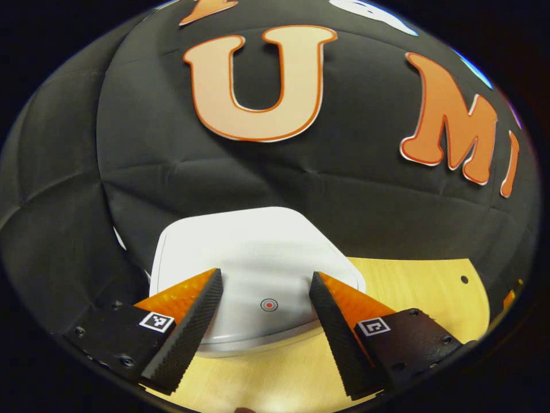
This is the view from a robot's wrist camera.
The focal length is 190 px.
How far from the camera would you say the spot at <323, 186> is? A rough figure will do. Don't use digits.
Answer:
Sixteen inches.
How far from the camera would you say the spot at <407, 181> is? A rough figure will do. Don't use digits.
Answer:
Fourteen inches.
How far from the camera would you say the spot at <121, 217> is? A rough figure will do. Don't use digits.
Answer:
Eighteen inches.
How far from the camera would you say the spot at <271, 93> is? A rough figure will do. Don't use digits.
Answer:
Twelve inches.
